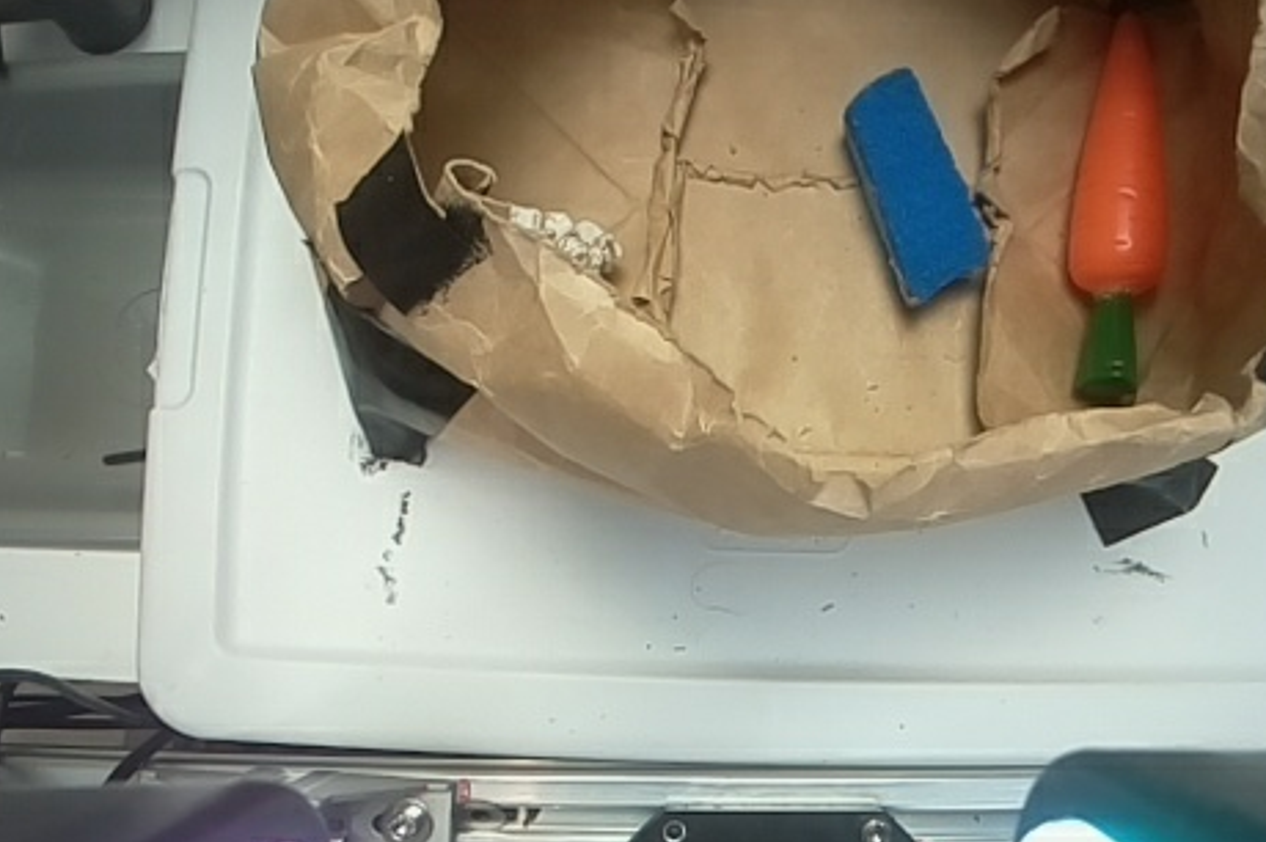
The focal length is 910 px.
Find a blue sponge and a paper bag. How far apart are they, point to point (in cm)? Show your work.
Blue sponge: pixel (917, 185), depth ≈ 28.3 cm
Paper bag: pixel (639, 400), depth ≈ 17.3 cm
Difference in the image plane ≈ 12.0 cm
Depth difference = 28.3 − 17.3 = 11.0 cm
Total distance = √(difference in the image plane² + depth difference²) = √(12.0² + 11.0²) = 16.3 cm
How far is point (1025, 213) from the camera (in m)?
0.291
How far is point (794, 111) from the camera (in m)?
0.300
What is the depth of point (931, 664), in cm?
28.3
